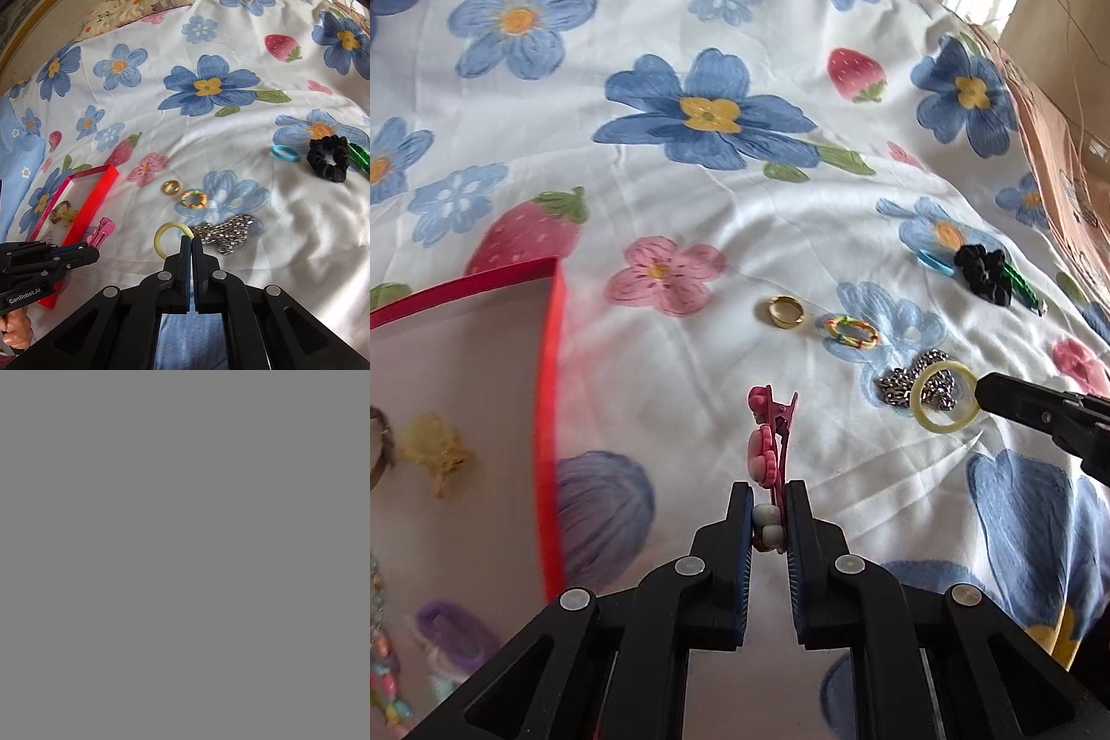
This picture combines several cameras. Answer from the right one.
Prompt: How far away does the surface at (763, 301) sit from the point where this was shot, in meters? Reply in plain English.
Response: From where the picture was taken, the surface at (763, 301) is about 0.240 m away.

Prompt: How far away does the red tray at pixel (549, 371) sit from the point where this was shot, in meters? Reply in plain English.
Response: From where the picture was taken, the red tray at pixel (549, 371) is about 0.169 m away.

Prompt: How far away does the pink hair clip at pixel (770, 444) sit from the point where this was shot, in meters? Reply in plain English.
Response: From where the picture was taken, the pink hair clip at pixel (770, 444) is about 0.127 m away.

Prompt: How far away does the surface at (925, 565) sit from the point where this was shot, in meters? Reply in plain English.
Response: From where the picture was taken, the surface at (925, 565) is about 0.138 m away.

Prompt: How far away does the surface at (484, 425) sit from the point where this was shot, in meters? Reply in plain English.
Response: From where the picture was taken, the surface at (484, 425) is about 0.166 m away.

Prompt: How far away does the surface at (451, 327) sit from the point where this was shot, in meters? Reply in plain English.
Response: From where the picture was taken, the surface at (451, 327) is about 0.199 m away.

